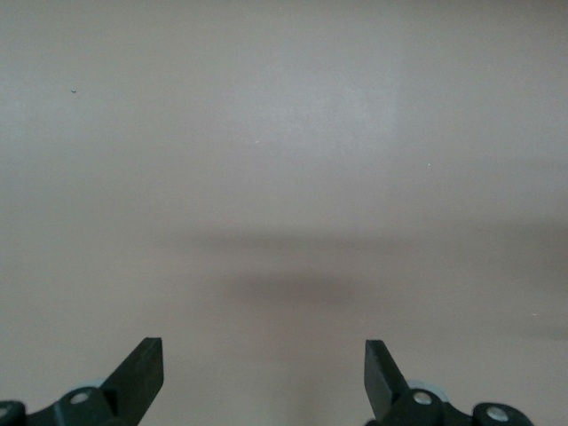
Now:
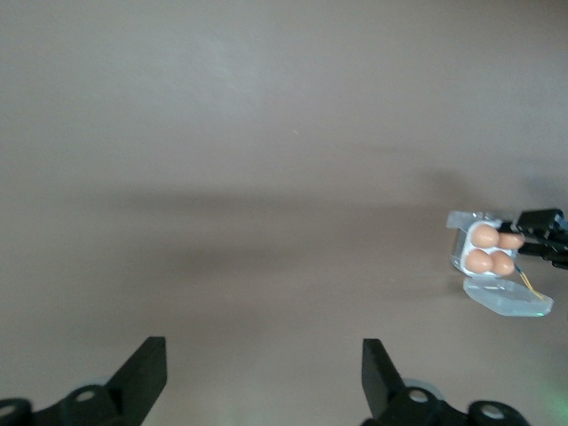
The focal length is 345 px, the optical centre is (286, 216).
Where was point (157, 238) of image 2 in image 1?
[300, 260]
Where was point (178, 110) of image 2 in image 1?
[325, 146]
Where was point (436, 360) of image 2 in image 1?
out of view
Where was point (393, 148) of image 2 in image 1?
[536, 175]
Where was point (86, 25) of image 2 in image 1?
[256, 83]
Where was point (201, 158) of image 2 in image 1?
[343, 188]
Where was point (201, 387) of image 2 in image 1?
[331, 407]
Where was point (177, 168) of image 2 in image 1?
[321, 197]
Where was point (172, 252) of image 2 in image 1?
[313, 273]
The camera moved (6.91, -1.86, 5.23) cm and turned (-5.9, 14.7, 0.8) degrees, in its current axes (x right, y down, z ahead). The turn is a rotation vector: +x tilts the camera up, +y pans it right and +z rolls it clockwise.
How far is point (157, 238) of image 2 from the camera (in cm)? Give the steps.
Match in image 1: (300, 260)
Lens distortion: small
Without the rotation = (300, 260) rotated by (5.9, -14.7, -0.8) degrees = (211, 225)
Parallax in x = 211 - 157 = 54 px
Pixels from centre = 211 - 286 = -75 px
Depth = (focal length × move right - pixels from centre × move ahead) / parallax = (345 × 6.91 - (-75) × 5.23) / 54 = (2383.95 - (-392.25)) / 54 = 2776.2 / 54 = 51.4 cm
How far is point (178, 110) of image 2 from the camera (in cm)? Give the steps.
Match in image 1: (325, 146)
Lens distortion: small
Without the rotation = (325, 146) rotated by (5.9, -14.7, -0.8) degrees = (234, 108)
Parallax in x = 234 - 178 = 56 px
Pixels from centre = 234 - 286 = -52 px
Depth = (focal length × move right - pixels from centre × move ahead) / parallax = (345 × 6.91 - (-52) × 5.23) / 56 = (2383.95 - (-271.96)) / 56 = 2655.91 / 56 = 47.4 cm
